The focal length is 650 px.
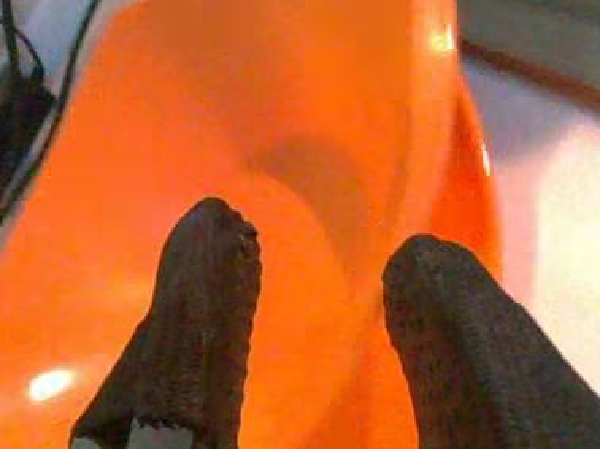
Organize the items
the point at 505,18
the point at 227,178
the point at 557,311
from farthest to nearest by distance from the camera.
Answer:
the point at 227,178 > the point at 505,18 > the point at 557,311

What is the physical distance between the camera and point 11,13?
430mm

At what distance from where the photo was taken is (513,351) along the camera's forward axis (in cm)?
7.0

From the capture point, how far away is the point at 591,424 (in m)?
0.063

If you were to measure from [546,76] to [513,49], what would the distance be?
17 millimetres

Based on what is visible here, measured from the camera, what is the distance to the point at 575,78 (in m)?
0.181

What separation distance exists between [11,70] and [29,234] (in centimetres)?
22.8

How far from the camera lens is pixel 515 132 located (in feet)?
0.620

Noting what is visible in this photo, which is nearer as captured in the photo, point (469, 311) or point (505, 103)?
point (469, 311)

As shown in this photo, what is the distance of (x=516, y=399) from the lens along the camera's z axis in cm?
6.5

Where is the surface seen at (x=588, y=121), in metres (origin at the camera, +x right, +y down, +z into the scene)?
(0.076, -0.027, 0.175)

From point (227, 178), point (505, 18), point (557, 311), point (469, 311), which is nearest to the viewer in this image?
point (469, 311)

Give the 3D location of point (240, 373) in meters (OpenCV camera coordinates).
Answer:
(-0.008, 0.019, 0.082)

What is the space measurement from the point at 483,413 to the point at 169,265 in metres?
0.044

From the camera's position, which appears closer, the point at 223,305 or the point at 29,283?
the point at 223,305

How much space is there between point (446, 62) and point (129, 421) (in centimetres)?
9.2

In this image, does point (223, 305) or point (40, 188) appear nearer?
point (223, 305)

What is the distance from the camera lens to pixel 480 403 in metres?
0.068

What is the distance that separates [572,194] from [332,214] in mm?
72

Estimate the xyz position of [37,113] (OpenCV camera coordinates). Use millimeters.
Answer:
(-187, -78, 446)

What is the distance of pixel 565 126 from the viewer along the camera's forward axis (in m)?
0.179

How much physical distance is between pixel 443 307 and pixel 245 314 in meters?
0.027

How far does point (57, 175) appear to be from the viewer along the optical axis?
26.4 cm
